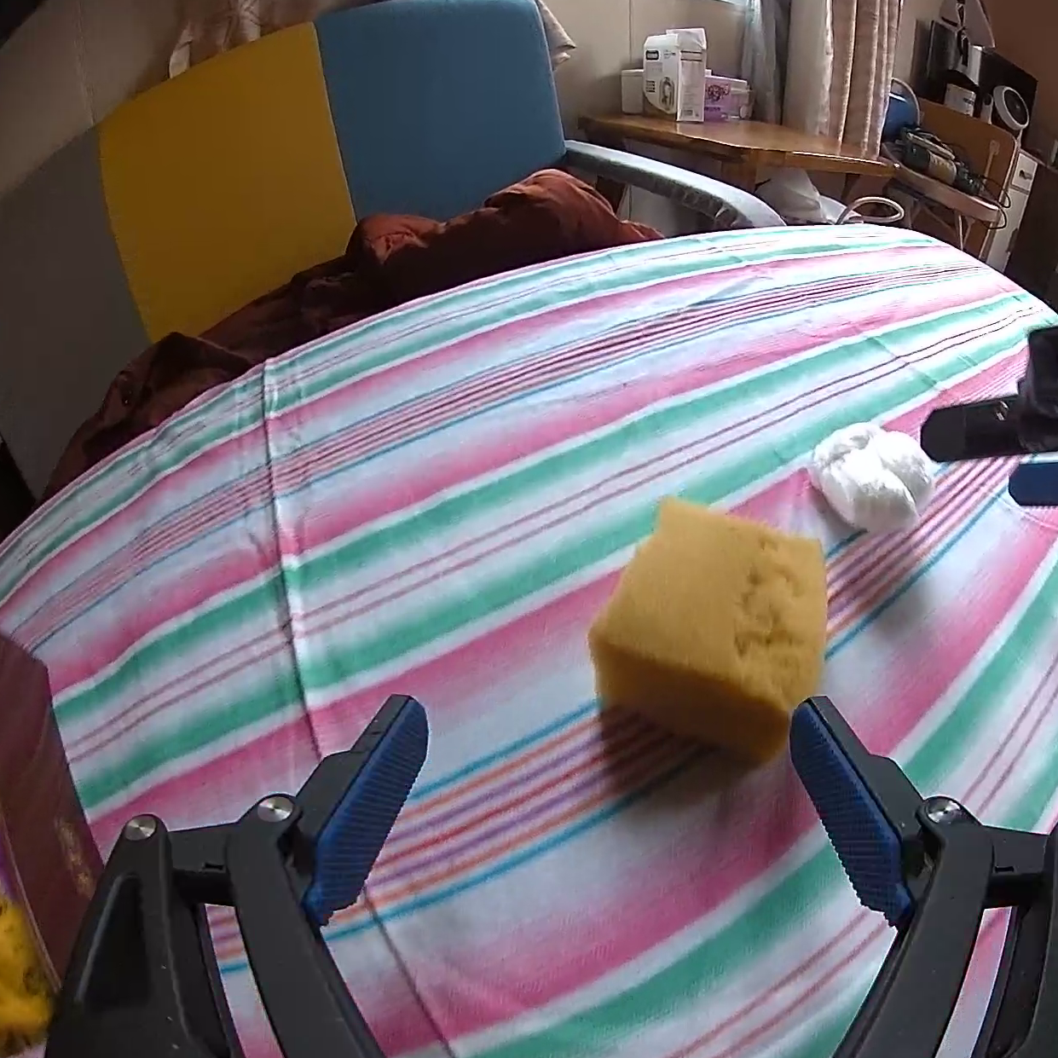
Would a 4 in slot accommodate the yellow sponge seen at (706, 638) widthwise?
yes

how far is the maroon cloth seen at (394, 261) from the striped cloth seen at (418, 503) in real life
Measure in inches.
approximately 15.7 in

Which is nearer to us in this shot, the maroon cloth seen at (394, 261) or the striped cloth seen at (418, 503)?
the striped cloth

